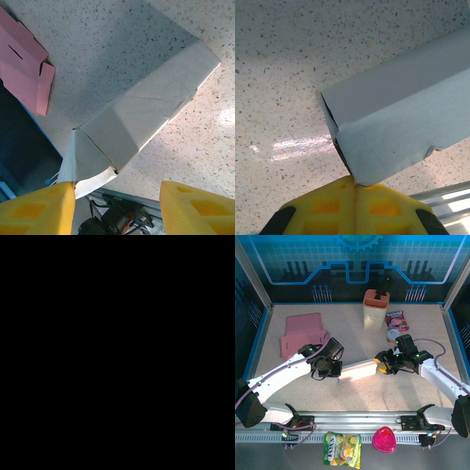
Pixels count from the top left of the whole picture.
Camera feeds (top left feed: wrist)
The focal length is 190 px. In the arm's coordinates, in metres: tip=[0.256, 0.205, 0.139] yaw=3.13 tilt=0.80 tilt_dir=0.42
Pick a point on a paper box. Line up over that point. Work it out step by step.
Paper box: at (143, 108)
Spot straight below the gripper: (222, 80)
Gap right in the picture ≈ -0.019 m
Gap up in the picture ≈ 0.014 m (measured in the arm's xy plane; from this camera angle, the point appears below the landing spot)
Picture right, in the arm's axes = (cos(yaw), sin(yaw)) = (cos(3.13), sin(3.13)) = (-1.000, 0.012)
Picture up, in the arm's axes = (-sin(yaw), cos(yaw)) = (-0.012, -1.000)
Move = gap right × picture right + gap up × picture up = -0.019 × (-1.000, 0.012) + 0.014 × (-0.012, -1.000) = (0.019, -0.014) m
Goal = tip + move = (0.256, 0.205) + (0.019, -0.014) = (0.275, 0.191) m
Length of the move = √(0.019² + (-0.014)²) = 0.024 m
Already lined up (within 0.02 m)? 0.024 ≥ 0.02, so no
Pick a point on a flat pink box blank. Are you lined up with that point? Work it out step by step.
Flat pink box blank: at (11, 53)
Spot straight below the gripper: (222, 80)
Gap right in the picture ≈ -0.377 m
Gap up in the picture ≈ -0.076 m (measured in the arm's xy plane; from this camera angle, the point appears above the landing spot)
Picture right, in the arm's axes = (cos(yaw), sin(yaw)) = (cos(3.13), sin(3.13)) = (-1.000, 0.012)
Picture up, in the arm's axes = (-sin(yaw), cos(yaw)) = (-0.012, -1.000)
Move = gap right × picture right + gap up × picture up = -0.377 × (-1.000, 0.012) + (-0.076) × (-0.012, -1.000) = (0.378, 0.071) m
Goal = tip + move = (0.256, 0.205) + (0.378, 0.071) = (0.634, 0.276) m
Length of the move = √(0.378² + 0.071²) = 0.385 m
Lined up (within 0.02 m)? 0.385 ≥ 0.02, so no
